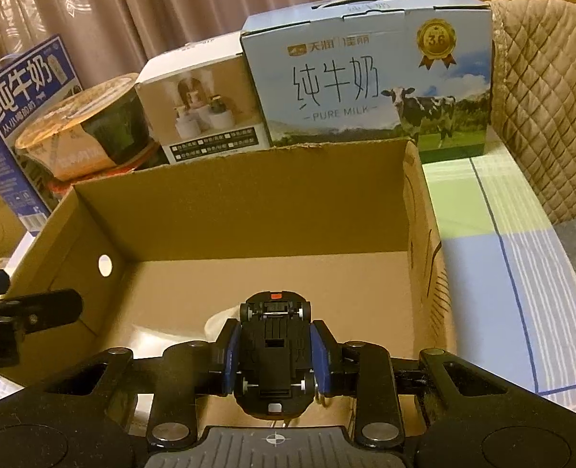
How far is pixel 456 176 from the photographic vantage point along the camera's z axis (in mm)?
399

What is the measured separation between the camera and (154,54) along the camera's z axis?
3.784 ft

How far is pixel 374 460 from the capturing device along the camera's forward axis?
49 mm

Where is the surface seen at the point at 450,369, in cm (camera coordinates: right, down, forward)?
(4.2, 3.4, 8.0)

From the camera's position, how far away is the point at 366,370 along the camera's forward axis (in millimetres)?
82

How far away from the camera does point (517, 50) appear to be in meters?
0.374

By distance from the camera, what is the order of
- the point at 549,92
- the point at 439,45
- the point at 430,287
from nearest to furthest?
the point at 430,287, the point at 439,45, the point at 549,92

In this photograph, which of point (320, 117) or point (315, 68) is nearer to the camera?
point (315, 68)

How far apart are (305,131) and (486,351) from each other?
11.47 inches

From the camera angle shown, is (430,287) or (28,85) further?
(28,85)

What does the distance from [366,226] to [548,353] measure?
0.202 m

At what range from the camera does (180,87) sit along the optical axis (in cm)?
35.5

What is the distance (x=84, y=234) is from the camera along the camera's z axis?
0.336 meters

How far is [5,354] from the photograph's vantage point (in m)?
0.108

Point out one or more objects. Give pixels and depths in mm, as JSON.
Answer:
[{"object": "black toy car", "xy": [273, 356], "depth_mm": 126}]

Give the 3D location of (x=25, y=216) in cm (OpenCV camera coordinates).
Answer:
(-42.9, -3.1, 47.3)

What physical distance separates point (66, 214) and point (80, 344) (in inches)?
5.29

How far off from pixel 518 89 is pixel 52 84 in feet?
2.380
